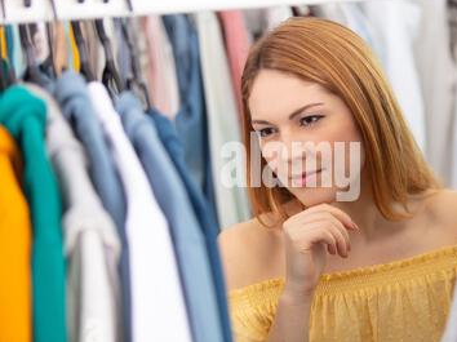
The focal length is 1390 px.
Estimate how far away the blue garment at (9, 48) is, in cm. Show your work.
Edges: (7, 25), (11, 65)
Actual size ≈ 5.2 cm
Apparent size = √((11 - 7)² + (65 - 25)²) = 40 px
Distance = focal length × actual size / apparent size = 1390 × 5.2 / 40 = 180.7 cm
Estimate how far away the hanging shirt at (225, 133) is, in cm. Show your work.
Edges: (210, 11), (234, 224)
Actual size ≈ 28.0 cm
Apparent size = √((234 - 210)² + (224 - 11)²) = 214 px
Distance = focal length × actual size / apparent size = 1390 × 28.0 / 214 = 181.9 cm
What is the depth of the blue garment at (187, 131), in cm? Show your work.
Edges: (190, 15), (214, 222)
Actual size ≈ 27.3 cm
Apparent size = √((214 - 190)² + (222 - 15)²) = 208 px
Distance = focal length × actual size / apparent size = 1390 × 27.3 / 208 = 182.4 cm
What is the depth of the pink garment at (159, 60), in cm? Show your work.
Edges: (155, 15), (169, 118)
Actual size ≈ 13.6 cm
Apparent size = √((169 - 155)² + (118 - 15)²) = 104 px
Distance = focal length × actual size / apparent size = 1390 × 13.6 / 104 = 181.8 cm
